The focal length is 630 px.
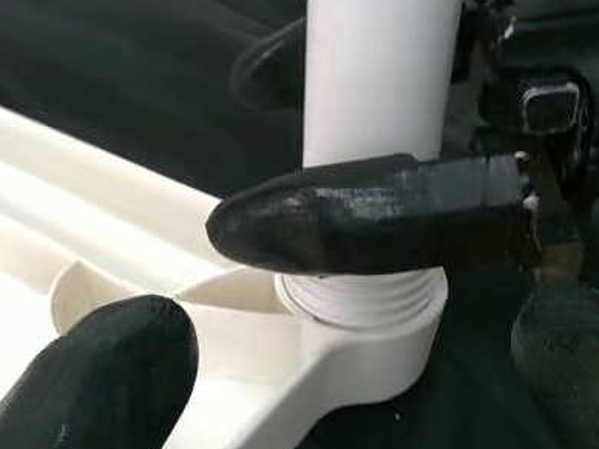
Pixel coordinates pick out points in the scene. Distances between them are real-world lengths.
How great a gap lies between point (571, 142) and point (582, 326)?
7.2 cm

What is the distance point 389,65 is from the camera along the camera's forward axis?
15.2cm

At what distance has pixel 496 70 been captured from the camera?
0.478 ft

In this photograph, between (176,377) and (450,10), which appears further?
(450,10)

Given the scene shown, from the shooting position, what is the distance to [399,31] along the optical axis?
0.149 meters

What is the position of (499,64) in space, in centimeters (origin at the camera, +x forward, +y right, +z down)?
(14.3, 4.5, -3.6)

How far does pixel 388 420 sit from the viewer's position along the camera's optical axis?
24.8 centimetres

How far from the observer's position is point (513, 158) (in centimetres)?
14.0

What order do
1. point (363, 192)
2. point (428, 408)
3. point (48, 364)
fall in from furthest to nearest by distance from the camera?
point (428, 408) → point (363, 192) → point (48, 364)

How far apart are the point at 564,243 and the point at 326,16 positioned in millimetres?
75

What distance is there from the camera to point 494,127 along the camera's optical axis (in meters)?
0.153

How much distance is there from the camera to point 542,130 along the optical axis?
139 millimetres

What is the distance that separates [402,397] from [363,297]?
0.078 meters

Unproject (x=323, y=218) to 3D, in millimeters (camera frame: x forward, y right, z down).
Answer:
(134, 5, -1)

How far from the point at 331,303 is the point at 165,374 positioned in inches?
4.77

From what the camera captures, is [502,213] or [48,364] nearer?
[48,364]

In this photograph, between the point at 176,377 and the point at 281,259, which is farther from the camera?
the point at 281,259

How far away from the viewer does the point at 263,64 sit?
195mm

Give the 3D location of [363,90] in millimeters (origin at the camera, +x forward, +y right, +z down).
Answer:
(154, 15, -32)

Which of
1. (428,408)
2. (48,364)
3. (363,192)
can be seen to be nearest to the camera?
(48,364)

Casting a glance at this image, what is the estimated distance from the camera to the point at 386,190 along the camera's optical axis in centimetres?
13.4

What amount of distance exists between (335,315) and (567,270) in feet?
0.279

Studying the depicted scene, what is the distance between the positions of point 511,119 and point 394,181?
3.2 centimetres
